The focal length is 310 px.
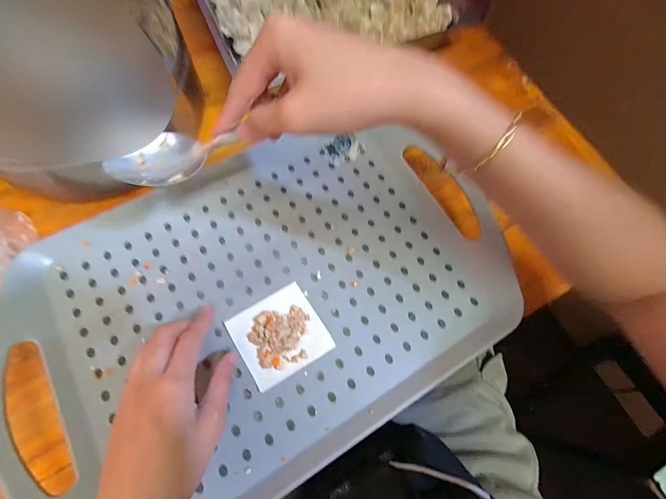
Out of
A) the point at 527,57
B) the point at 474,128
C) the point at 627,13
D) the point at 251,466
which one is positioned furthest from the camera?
the point at 527,57

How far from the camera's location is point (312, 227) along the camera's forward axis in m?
0.335

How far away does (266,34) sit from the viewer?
16.3 centimetres

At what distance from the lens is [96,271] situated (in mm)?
307

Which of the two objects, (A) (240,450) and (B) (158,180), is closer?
(B) (158,180)

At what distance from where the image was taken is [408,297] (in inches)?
12.33

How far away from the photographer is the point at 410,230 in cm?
33.8

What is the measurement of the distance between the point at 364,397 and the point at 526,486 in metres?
0.299

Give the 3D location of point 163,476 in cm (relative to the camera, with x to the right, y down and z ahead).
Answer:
(-10.3, 13.8, 18.9)

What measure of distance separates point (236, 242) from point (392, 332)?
18.3cm

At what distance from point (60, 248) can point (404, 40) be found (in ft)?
1.531

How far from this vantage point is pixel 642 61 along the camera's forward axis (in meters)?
0.378

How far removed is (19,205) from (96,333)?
0.562ft

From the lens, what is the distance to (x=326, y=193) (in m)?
0.349

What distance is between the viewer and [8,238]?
0.972ft

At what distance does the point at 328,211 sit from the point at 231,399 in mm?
206

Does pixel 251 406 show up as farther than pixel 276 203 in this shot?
No

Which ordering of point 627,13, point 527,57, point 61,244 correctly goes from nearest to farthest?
point 61,244, point 627,13, point 527,57

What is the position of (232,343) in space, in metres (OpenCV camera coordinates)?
(-0.094, 0.088, 0.292)

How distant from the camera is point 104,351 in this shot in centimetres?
28.4

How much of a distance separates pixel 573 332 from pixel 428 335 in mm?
325

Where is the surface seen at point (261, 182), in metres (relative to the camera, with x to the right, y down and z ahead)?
(-0.080, -0.075, 0.349)

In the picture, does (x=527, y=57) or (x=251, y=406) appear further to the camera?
(x=527, y=57)
